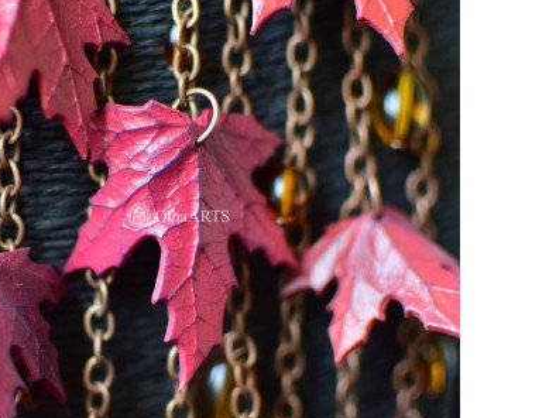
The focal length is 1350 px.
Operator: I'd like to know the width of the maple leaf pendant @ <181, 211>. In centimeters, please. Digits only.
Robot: 2.0
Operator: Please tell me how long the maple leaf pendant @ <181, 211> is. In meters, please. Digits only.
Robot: 0.030
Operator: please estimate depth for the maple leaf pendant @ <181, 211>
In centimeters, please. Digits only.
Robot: 14.7
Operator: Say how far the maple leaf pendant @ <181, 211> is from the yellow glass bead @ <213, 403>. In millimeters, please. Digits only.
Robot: 24
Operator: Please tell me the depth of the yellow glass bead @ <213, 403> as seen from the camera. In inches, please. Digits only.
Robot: 6.1
